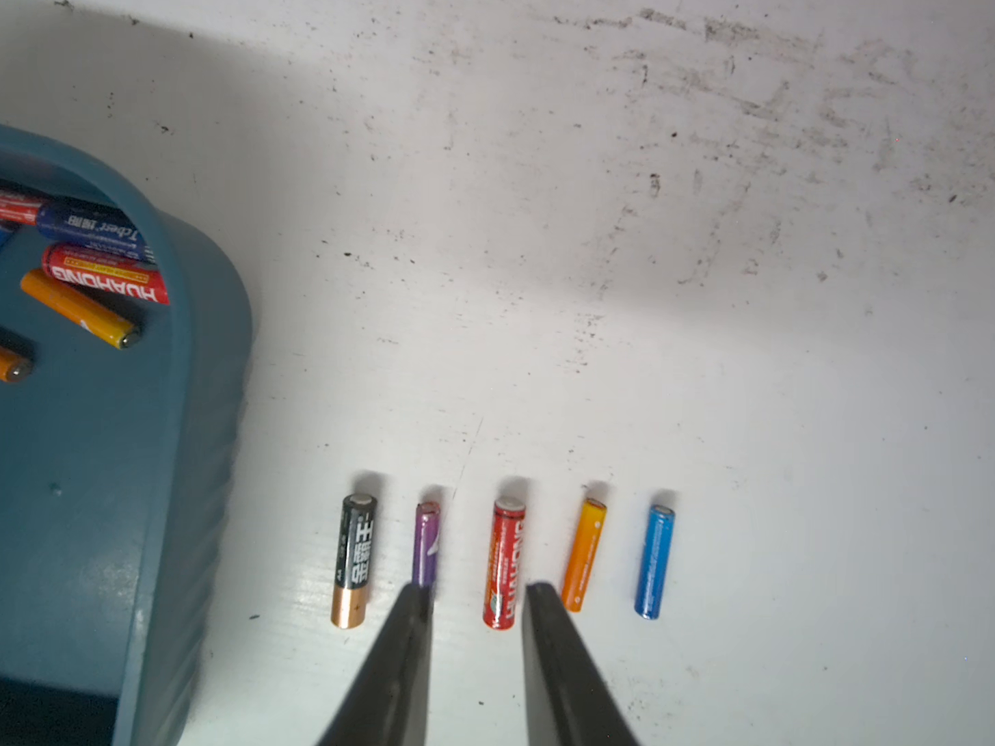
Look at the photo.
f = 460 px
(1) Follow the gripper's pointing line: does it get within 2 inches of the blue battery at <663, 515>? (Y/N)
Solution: N
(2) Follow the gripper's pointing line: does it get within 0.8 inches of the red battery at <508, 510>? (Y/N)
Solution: N
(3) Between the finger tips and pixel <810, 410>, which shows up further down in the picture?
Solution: the finger tips
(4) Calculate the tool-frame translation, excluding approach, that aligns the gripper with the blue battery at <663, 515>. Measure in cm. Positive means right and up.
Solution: (8, -5)
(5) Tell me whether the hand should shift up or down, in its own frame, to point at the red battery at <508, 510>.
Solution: down
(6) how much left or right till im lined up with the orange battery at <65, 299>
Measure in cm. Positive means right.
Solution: -15
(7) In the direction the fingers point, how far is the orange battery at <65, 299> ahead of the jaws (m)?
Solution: 0.10
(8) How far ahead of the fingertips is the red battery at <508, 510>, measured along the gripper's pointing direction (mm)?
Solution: 75
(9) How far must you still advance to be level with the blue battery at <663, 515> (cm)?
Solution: 8
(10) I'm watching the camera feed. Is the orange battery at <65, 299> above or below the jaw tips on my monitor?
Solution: above
